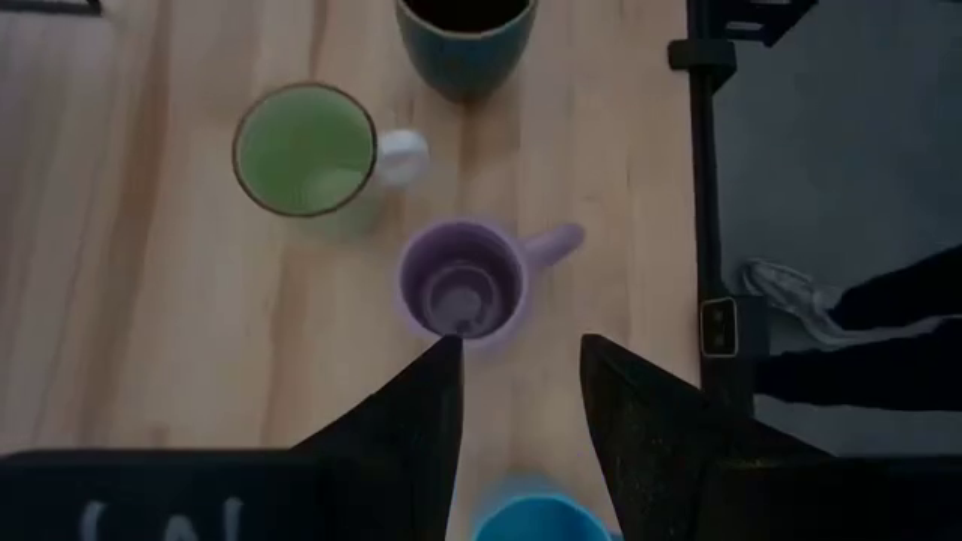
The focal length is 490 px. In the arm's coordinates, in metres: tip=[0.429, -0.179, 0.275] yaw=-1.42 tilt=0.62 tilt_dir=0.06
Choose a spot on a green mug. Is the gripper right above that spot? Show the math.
Green mug: pixel (319, 167)
Spot straight below the gripper: (475, 397)
Gap right in the image ≈ -0.125 m
Gap up in the image ≈ 0.174 m
Image right, in the arm's axes = (cos(yaw), sin(yaw)) = (cos(-1.42), sin(-1.42)) = (0.150, -0.989)
Image up, in the arm's axes = (-sin(yaw), cos(yaw)) = (0.989, 0.150)
Move = gap right × image right + gap up × image up = -0.125 × (0.150, -0.989) + 0.174 × (0.989, 0.150) = (0.153, 0.150) m
Goal = tip + move = (0.429, -0.179) + (0.153, 0.150) = (0.582, -0.029) m
Length of the move = √(0.153² + 0.150²) = 0.214 m
Lined up (within 0.02 m)? 0.214 ≥ 0.02, so no
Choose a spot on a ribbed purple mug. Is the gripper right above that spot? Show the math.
Ribbed purple mug: pixel (469, 268)
Spot straight below the gripper: (475, 397)
Gap right in the image ≈ -0.008 m
Gap up in the image ≈ 0.083 m
Image right, in the arm's axes = (cos(yaw), sin(yaw)) = (cos(-1.42), sin(-1.42)) = (0.150, -0.989)
Image up, in the arm's axes = (-sin(yaw), cos(yaw)) = (0.989, 0.150)
Move = gap right × image right + gap up × image up = -0.008 × (0.150, -0.989) + 0.083 × (0.989, 0.150) = (0.081, 0.020) m
Goal = tip + move = (0.429, -0.179) + (0.081, 0.020) = (0.510, -0.159) m
Length of the move = √(0.081² + 0.020²) = 0.083 m
Lined up (within 0.02 m)? 0.083 ≥ 0.02, so no
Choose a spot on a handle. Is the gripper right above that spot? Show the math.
Handle: pixel (549, 247)
Spot straight below the gripper: (475, 397)
Gap right in the image ≈ 0.041 m
Gap up in the image ≈ 0.089 m
Image right, in the arm's axes = (cos(yaw), sin(yaw)) = (cos(-1.42), sin(-1.42)) = (0.150, -0.989)
Image up, in the arm's axes = (-sin(yaw), cos(yaw)) = (0.989, 0.150)
Move = gap right × image right + gap up × image up = 0.041 × (0.150, -0.989) + 0.089 × (0.989, 0.150) = (0.094, -0.027) m
Goal = tip + move = (0.429, -0.179) + (0.094, -0.027) = (0.523, -0.206) m
Length of the move = √(0.094² + (-0.027)²) = 0.098 m
Lined up (within 0.02 m)? 0.098 ≥ 0.02, so no
